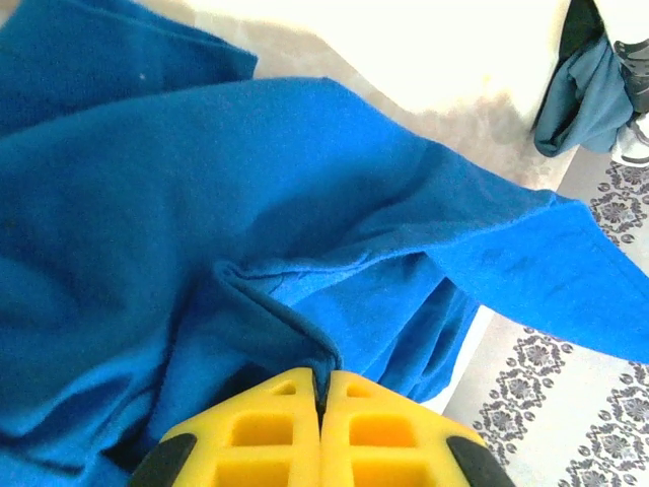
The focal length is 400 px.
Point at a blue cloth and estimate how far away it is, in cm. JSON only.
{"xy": [586, 106], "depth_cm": 31.3}
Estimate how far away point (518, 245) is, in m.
0.23
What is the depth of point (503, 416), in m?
0.62
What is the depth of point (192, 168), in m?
0.10
